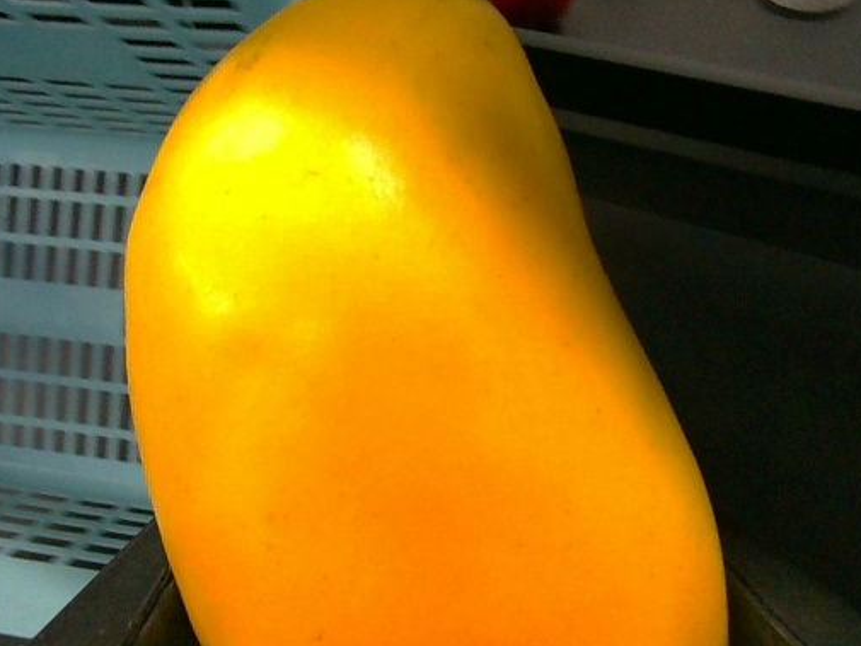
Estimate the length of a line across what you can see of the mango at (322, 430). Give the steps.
Real size ≈ 5.1 cm
Opposite edges: (151, 491), (626, 322)
Size in pixels = √((626 - 151)² + (491 - 322)²) = 504 px
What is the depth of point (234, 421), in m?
0.06
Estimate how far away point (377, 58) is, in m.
0.07
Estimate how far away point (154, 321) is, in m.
0.07
